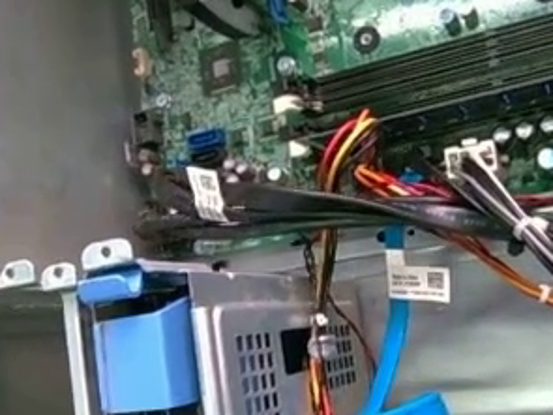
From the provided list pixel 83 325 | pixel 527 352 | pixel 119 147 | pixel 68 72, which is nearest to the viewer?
pixel 83 325

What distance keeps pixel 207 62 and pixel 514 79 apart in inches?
5.70

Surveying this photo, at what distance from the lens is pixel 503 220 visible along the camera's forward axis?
0.238m

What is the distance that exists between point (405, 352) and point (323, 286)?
7.1cm

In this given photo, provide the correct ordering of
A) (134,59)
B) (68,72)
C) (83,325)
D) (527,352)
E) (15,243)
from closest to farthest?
(83,325)
(15,243)
(527,352)
(68,72)
(134,59)

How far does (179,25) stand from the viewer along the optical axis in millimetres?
376

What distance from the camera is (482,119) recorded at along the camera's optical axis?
29.7cm

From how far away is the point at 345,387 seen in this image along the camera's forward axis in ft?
0.940

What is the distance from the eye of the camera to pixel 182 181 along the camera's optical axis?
314 mm

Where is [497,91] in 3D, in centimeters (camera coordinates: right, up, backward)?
(8.1, 4.2, -27.9)

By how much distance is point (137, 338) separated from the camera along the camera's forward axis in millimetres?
201

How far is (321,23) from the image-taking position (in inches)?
13.46

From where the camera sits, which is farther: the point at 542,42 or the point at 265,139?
the point at 265,139

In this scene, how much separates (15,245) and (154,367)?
0.109 m

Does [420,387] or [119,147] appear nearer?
[420,387]

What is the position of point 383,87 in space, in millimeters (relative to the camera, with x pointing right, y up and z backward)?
(45, 50, -320)

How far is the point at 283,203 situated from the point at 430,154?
71 mm

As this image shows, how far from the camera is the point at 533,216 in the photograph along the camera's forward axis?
235 mm

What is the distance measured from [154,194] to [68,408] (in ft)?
0.385

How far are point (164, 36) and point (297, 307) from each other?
0.561 ft

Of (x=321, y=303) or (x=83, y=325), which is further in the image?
(x=321, y=303)

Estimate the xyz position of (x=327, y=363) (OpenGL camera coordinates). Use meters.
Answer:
(0.019, -0.058, -0.273)

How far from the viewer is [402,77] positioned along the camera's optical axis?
1.038 feet
